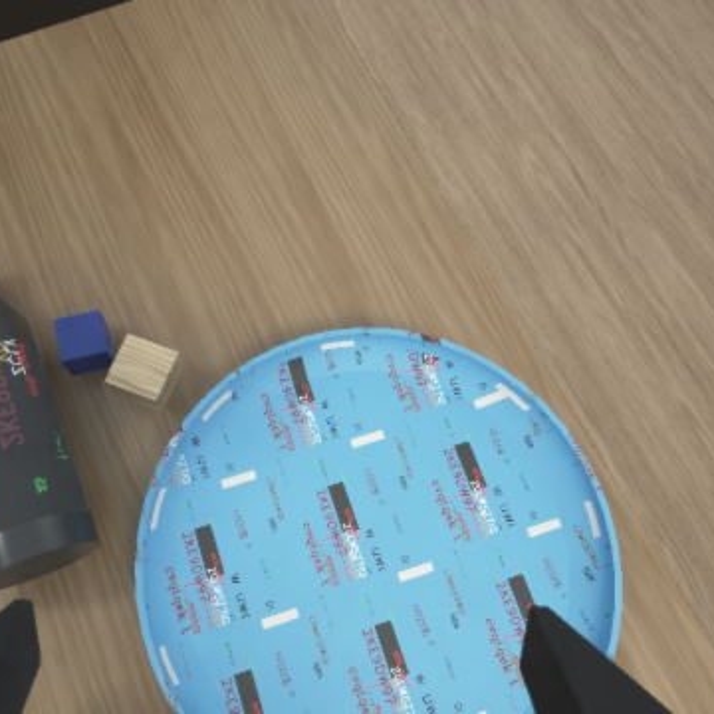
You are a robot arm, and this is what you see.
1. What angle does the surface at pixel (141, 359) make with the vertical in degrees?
90 degrees
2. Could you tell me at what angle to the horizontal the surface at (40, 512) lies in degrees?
31 degrees
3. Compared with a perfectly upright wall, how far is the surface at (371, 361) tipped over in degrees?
63 degrees
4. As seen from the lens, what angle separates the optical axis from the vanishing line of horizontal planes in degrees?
69 degrees
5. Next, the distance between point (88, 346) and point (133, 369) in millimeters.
28 mm
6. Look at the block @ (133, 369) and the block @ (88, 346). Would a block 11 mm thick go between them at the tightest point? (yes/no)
no
